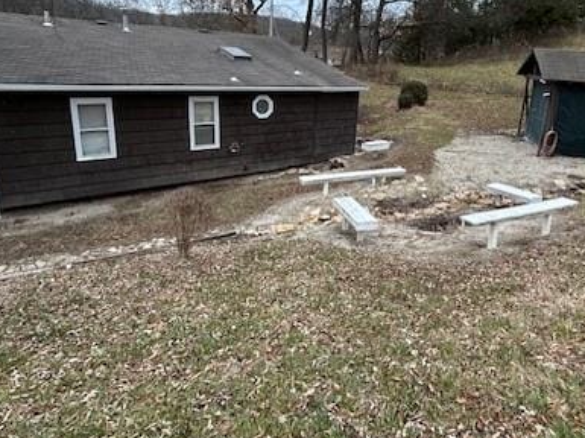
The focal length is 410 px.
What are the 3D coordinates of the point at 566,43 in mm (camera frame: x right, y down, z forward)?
(18519, -11828, 24374)

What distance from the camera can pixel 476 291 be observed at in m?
4.00

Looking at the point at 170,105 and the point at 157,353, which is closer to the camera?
the point at 157,353

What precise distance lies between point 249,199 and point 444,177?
4296 mm

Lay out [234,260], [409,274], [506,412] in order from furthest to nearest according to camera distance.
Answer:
1. [234,260]
2. [409,274]
3. [506,412]

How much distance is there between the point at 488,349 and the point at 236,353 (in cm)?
198

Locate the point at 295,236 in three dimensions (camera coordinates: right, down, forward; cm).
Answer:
(9, 23, 637)

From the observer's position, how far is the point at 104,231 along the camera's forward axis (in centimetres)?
815

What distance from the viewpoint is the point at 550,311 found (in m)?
3.46

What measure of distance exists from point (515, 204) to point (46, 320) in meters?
6.98

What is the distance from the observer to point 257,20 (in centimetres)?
2932

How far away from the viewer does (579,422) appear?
2.41 m

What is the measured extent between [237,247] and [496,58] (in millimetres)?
27958

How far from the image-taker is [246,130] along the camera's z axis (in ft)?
35.7

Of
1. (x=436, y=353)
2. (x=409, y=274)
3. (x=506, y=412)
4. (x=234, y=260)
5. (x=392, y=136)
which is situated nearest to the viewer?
(x=506, y=412)

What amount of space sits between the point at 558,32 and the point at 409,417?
32.9 m

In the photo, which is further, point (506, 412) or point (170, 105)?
point (170, 105)

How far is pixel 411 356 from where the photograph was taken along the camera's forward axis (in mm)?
3225

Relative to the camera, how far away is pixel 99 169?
9.61 m

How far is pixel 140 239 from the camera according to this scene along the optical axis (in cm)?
755

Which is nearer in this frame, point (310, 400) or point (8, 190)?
point (310, 400)

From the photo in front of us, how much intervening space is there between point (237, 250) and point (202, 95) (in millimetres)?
5567

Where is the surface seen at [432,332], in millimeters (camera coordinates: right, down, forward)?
(1190, 937, 3473)
